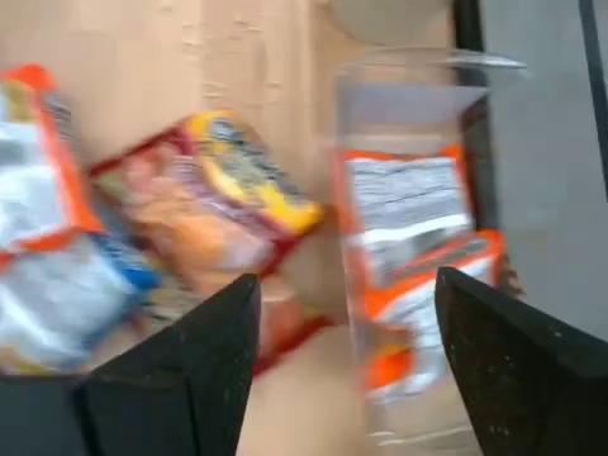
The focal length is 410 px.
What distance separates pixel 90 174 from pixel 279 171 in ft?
0.421

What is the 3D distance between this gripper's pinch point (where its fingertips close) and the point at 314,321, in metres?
0.198

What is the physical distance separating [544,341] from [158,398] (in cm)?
6.0

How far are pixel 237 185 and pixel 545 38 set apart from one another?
5.588 feet

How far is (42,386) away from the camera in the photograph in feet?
0.113

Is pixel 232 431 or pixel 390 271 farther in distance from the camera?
pixel 390 271

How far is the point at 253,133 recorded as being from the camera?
0.333 metres

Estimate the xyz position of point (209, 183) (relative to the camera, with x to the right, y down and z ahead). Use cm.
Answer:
(-6.2, -2.9, 26.8)

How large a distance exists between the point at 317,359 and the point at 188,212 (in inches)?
6.03

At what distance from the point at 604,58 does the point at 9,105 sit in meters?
1.969

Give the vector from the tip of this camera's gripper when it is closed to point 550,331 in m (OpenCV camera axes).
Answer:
(0.033, -0.001, -0.038)

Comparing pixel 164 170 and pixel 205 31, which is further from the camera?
pixel 205 31

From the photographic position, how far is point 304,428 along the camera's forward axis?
1.014 feet

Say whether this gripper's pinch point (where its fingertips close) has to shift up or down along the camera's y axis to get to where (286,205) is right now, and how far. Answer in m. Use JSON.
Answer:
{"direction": "up", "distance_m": 0.034}

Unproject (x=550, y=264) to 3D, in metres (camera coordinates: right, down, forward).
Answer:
(0.832, 0.122, 1.375)

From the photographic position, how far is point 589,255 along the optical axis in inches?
55.91

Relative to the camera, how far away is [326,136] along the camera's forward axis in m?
0.348

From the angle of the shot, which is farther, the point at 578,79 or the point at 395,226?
the point at 578,79

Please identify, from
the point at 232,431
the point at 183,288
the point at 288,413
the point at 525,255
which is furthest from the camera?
the point at 525,255

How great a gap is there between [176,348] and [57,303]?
21.3cm

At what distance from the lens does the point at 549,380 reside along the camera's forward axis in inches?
2.43

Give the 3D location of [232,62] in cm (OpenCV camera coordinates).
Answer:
(-5.9, -13.6, 33.8)

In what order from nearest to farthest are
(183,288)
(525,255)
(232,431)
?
(232,431)
(183,288)
(525,255)

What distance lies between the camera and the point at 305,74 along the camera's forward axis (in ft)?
1.156

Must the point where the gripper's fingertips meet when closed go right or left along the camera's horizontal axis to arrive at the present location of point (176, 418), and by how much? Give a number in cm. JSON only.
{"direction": "left", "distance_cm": 2.8}

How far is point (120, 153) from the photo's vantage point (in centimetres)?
30.6

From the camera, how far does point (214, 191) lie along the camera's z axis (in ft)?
0.870
